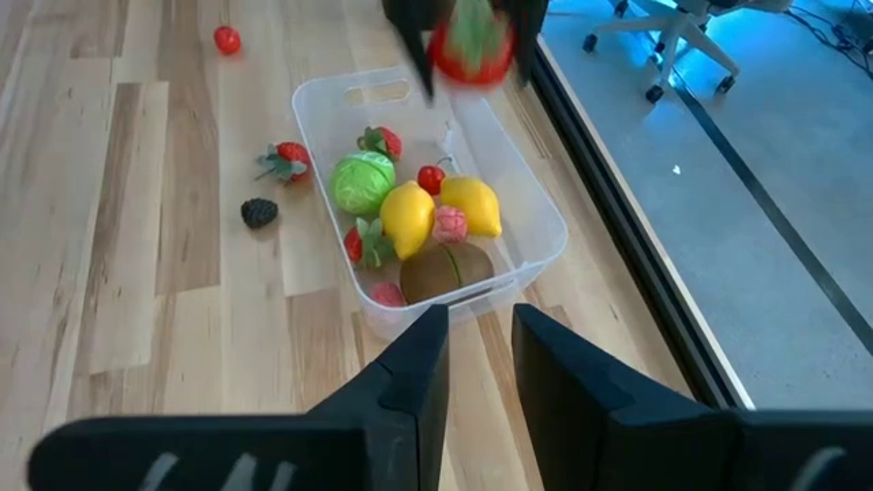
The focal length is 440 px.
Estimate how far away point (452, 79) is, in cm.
24.0
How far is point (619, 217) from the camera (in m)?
0.38
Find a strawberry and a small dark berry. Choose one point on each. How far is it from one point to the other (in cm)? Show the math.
Strawberry: pixel (379, 141), depth ≈ 36.3 cm
Small dark berry: pixel (259, 209), depth ≈ 33.6 cm
Offset in the image plane ≈ 10.5 cm
Depth offset = 36.3 - 33.6 = 2.7 cm
Straight-line distance = √(offset in the image plane² + depth offset²) = √(10.5² + 2.7²) = 10.8 cm
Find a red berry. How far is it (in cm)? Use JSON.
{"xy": [228, 42], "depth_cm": 42.8}
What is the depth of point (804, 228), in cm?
157.3
